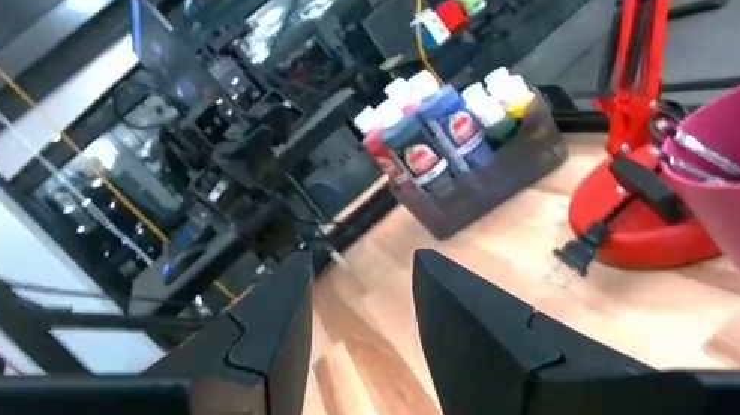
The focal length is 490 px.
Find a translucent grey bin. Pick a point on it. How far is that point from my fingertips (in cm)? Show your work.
Where the fingertips would meet: pixel (371, 266), depth ≈ 10.9 cm
Translucent grey bin: pixel (529, 156), depth ≈ 52.6 cm
Ahead = object depth - fingertip depth = 52.6 - 10.9 = 41.7 cm
Right of the fingertips ≈ 21.2 cm
Down from the fingertips ≈ -4.8 cm
Straight-line distance = √(ahead² + right² + down²) = √(41.7² + 21.2² + (-4.8)²) = 47.0 cm
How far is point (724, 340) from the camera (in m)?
0.261
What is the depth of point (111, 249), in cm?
361.1
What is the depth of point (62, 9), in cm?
335.5
